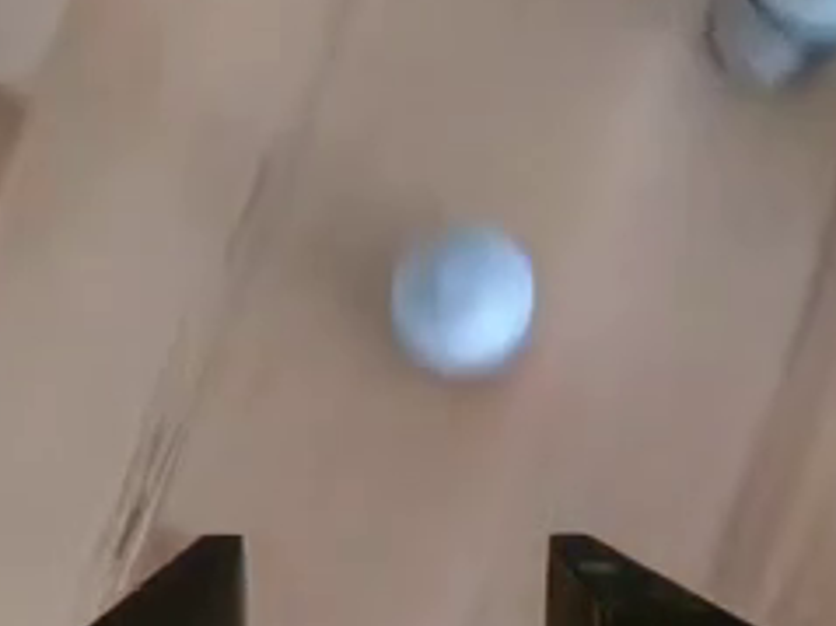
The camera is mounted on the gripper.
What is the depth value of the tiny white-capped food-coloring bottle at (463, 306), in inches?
5.2 in.
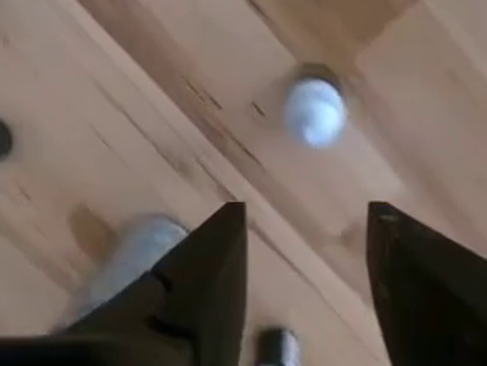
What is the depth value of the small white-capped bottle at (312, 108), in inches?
5.8 in.
